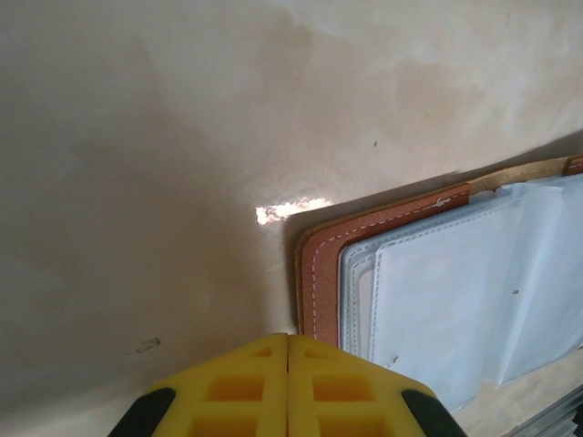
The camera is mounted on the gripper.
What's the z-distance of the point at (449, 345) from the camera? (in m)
Somewhere near 0.124 m.

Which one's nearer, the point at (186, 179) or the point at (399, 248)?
The point at (186, 179) is closest.

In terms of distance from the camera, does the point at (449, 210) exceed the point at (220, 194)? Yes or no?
yes

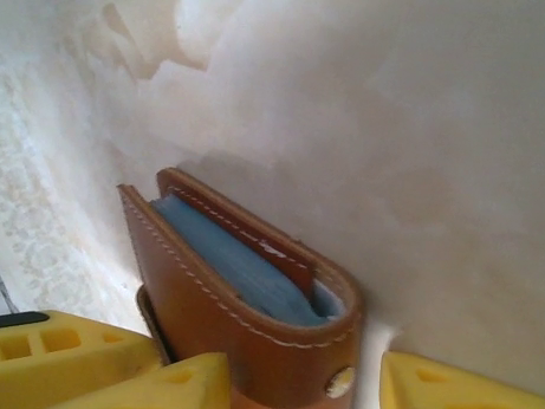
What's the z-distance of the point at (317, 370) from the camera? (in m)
Somewhere near 0.081 m.

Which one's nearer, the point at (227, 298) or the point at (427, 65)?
The point at (427, 65) is closest.

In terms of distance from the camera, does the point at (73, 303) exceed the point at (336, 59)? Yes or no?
yes

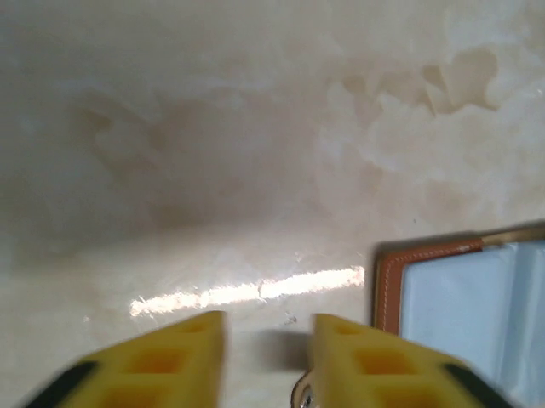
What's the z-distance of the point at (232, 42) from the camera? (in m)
Somewhere near 0.115 m.

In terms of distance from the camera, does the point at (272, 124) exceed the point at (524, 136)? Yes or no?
no

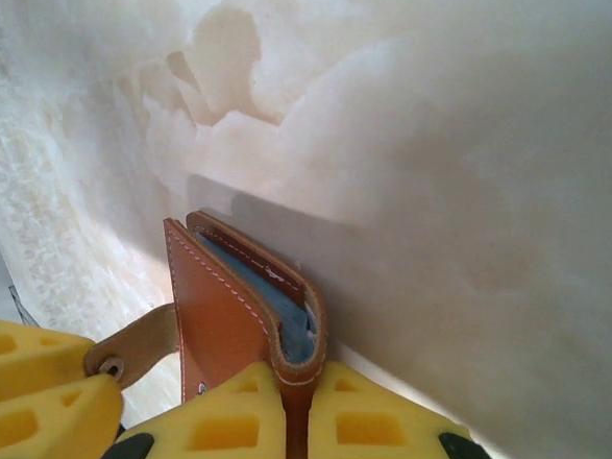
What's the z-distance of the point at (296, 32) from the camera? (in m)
Somewhere near 0.082 m.

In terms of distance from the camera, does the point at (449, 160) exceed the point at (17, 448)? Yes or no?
no

